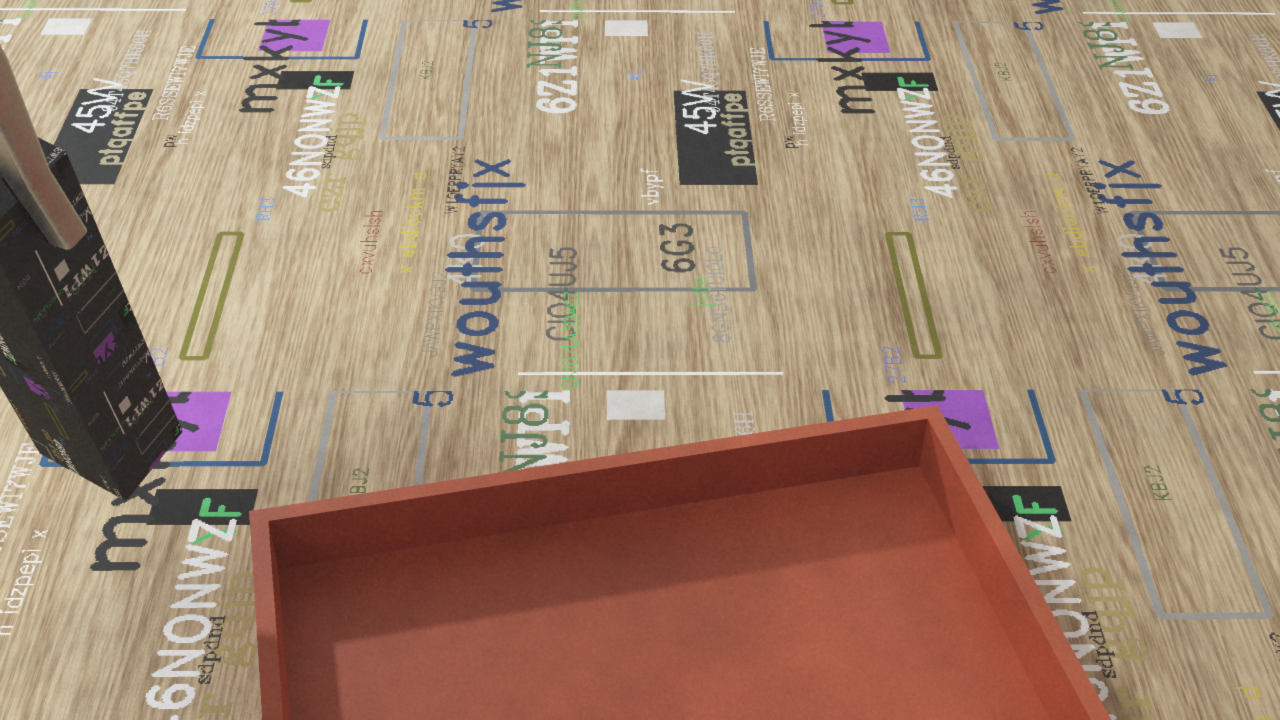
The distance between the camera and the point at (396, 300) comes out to 831 millimetres.
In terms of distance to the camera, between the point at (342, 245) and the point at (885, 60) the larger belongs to the point at (885, 60).
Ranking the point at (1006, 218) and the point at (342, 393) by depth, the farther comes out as the point at (1006, 218).
